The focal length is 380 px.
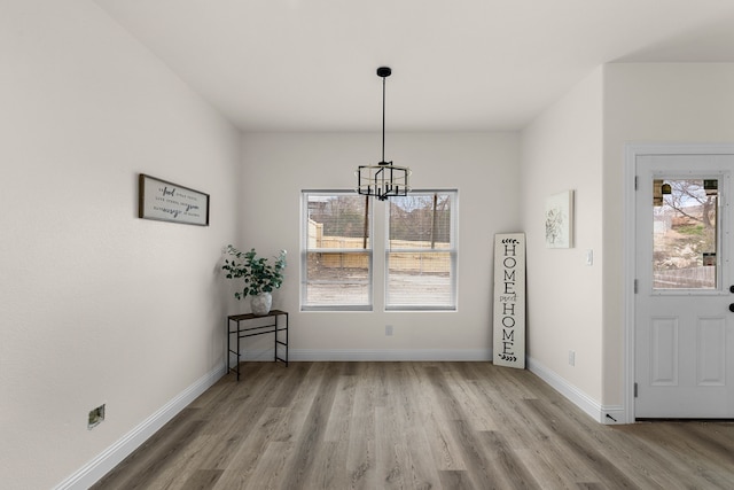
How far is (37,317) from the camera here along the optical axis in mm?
1849

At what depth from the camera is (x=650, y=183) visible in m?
3.02

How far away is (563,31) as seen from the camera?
254cm

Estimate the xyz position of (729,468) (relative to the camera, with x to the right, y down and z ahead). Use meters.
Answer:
(2.27, 1.40, 2.36)

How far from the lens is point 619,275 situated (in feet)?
9.84

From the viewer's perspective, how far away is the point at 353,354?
4613mm

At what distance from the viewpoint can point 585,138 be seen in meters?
3.25

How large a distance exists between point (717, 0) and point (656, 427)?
2.93m

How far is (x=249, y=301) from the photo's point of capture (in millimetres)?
4520

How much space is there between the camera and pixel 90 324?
218 centimetres

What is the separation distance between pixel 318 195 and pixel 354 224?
0.59 metres

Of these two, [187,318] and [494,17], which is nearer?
[494,17]

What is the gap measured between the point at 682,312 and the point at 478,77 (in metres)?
2.50

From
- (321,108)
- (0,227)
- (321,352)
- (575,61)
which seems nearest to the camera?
(0,227)

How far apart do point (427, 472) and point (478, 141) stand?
3.67 metres

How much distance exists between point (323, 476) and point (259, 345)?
8.34 feet

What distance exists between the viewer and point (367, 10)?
231cm

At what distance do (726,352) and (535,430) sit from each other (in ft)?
5.43

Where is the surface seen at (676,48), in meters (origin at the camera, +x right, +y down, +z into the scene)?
(2.27, -1.44, 2.78)

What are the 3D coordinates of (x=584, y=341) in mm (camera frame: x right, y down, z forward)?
(1877, 832, 3262)

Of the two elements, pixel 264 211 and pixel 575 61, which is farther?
pixel 264 211

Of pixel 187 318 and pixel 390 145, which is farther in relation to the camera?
pixel 390 145

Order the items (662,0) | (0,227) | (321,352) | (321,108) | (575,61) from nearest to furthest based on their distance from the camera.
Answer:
(0,227) < (662,0) < (575,61) < (321,108) < (321,352)
